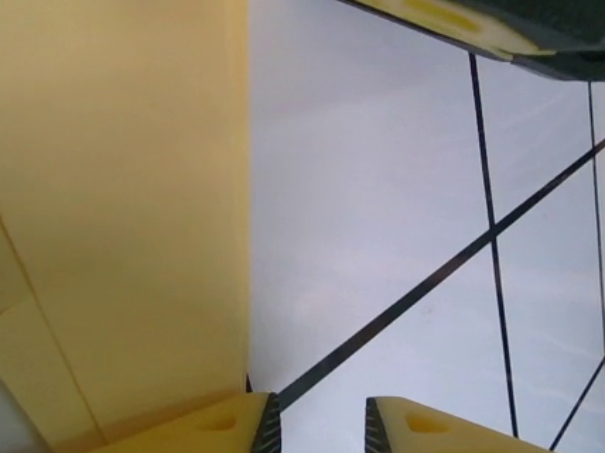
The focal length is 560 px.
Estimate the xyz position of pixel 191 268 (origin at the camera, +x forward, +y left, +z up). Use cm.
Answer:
(9.0, 1.8, -0.7)

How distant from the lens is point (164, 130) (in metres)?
0.085

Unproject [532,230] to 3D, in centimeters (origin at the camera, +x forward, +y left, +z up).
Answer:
(18.9, -7.9, -0.1)

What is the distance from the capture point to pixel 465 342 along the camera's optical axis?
0.518ft

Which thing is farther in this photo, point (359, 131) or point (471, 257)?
point (471, 257)

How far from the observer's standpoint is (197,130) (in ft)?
0.292

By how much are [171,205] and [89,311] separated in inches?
0.77

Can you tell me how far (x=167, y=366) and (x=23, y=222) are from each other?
0.102 ft

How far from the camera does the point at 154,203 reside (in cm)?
8.4

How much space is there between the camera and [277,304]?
0.104 m

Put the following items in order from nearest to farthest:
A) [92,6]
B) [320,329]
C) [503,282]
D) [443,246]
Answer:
1. [92,6]
2. [320,329]
3. [443,246]
4. [503,282]

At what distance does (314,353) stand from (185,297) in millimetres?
34

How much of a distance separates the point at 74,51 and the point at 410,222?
8.5 cm

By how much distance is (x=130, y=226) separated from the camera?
0.082 metres

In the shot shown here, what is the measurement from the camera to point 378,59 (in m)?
0.122

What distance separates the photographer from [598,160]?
238 mm

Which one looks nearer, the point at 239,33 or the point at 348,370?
the point at 239,33

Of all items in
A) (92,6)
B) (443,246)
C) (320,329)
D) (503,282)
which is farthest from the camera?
(503,282)

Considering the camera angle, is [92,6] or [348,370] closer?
[92,6]

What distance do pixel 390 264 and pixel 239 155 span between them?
5.1 cm

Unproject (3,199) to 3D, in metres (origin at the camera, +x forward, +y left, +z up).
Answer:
(0.069, 0.037, 0.003)

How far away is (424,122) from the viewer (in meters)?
0.137

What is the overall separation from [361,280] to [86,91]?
6.9 cm
